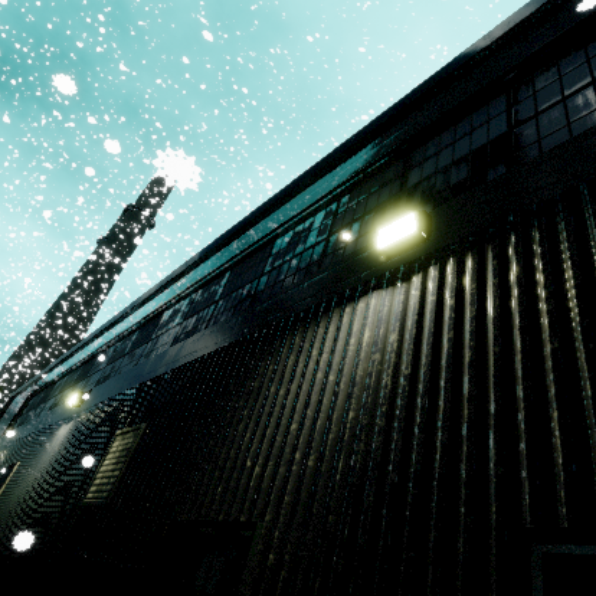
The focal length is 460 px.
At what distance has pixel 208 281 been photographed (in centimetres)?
852

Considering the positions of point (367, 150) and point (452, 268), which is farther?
point (367, 150)

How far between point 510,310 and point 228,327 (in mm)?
4101

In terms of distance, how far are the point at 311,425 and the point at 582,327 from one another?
6.80 feet

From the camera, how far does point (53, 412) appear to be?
479 inches

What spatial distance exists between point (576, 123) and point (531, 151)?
367 mm

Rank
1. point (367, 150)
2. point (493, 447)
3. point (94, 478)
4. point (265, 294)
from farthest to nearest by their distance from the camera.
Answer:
point (94, 478)
point (265, 294)
point (367, 150)
point (493, 447)

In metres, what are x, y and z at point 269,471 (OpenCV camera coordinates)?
(-0.20, 1.33, 3.71)

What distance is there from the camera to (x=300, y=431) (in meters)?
3.67

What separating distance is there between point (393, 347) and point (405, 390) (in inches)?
15.7

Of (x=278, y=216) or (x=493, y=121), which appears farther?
(x=278, y=216)

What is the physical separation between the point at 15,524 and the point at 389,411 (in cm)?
861

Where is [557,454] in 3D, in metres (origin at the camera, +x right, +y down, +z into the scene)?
(1.17, 0.70, 2.02)

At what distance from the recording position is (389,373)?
10.5 feet

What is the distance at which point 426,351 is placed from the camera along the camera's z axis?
302 cm

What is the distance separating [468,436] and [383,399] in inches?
29.6

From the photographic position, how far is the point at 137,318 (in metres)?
10.9

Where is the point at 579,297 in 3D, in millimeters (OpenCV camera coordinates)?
(1499, -3, 2317)

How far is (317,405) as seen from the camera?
3.67 m

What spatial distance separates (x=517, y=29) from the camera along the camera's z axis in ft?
13.9

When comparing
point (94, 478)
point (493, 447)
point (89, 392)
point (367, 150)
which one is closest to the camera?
point (493, 447)

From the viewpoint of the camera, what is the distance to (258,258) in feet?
23.6

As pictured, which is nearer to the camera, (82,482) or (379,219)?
(379,219)
